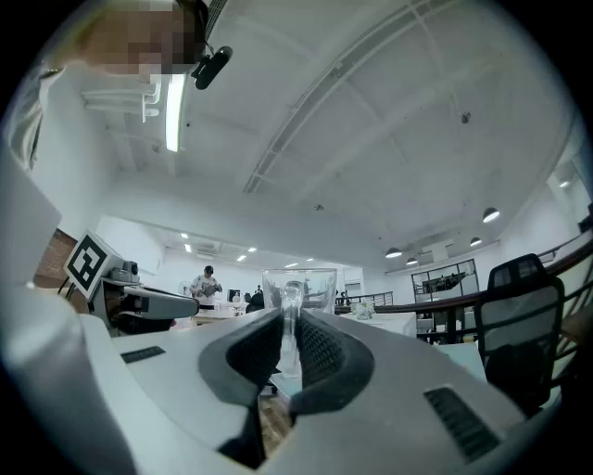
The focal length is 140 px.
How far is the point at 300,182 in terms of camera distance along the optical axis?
3.138 m

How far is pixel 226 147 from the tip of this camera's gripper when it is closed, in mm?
2936

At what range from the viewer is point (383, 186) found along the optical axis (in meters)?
3.092

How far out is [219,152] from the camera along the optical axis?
223.0 centimetres

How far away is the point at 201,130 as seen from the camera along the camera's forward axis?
176.9 cm

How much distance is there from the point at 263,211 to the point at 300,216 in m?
1.061

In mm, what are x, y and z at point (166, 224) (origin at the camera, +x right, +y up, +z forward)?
(-2495, 243, 2139)

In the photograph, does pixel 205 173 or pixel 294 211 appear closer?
pixel 205 173

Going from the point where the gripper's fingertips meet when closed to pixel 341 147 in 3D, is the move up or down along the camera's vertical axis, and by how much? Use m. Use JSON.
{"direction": "up", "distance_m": 1.755}

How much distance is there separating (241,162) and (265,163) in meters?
0.512

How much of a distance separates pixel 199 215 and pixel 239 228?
88.5 cm

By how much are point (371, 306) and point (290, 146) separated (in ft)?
8.768

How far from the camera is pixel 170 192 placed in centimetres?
227.1

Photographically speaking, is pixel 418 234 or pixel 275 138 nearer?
pixel 275 138

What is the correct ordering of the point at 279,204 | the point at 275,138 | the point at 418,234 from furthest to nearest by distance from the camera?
1. the point at 418,234
2. the point at 279,204
3. the point at 275,138

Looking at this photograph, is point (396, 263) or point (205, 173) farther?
point (396, 263)

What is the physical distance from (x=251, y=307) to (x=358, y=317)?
156.8 centimetres

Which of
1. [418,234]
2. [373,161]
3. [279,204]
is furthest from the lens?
[418,234]

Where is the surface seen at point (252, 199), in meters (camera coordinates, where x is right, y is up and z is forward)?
(-1.025, 0.899, 3.210)

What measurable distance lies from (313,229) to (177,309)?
155.86 inches

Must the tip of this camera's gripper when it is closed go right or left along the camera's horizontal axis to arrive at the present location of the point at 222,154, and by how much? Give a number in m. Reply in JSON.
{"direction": "left", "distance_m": 1.380}

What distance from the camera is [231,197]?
2.954 meters

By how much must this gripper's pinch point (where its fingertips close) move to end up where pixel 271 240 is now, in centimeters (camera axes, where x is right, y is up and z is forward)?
(-55.9, -2.5, 324.7)

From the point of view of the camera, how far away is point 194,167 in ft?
8.009

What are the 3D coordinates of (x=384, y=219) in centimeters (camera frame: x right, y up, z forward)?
(306.8, 62.0, 430.1)

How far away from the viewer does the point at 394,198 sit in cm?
343.2

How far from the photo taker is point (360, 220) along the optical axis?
4.466 metres
